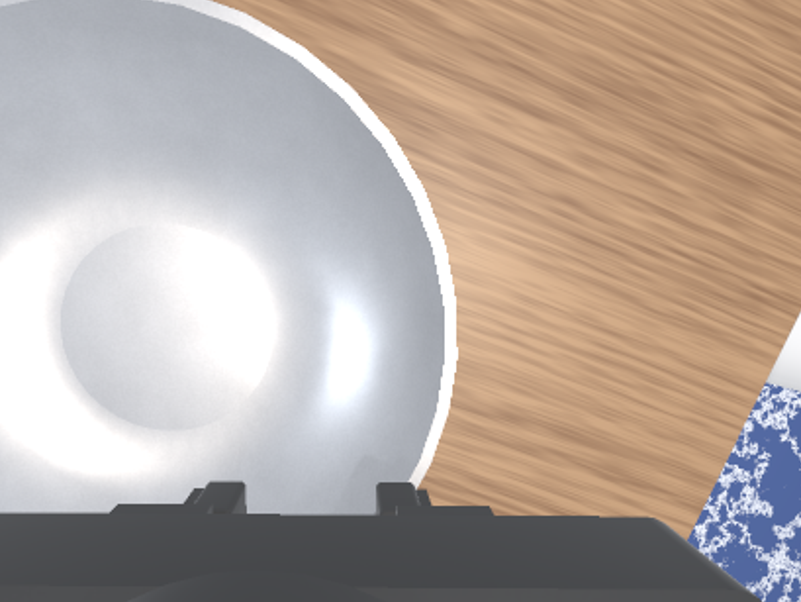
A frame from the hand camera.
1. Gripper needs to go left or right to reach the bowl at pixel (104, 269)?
left
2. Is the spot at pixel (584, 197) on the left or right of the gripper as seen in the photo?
right
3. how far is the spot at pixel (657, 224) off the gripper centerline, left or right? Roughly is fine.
11 cm right
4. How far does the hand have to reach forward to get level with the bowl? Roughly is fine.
3 cm
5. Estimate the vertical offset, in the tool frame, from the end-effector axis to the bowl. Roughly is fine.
6 cm up
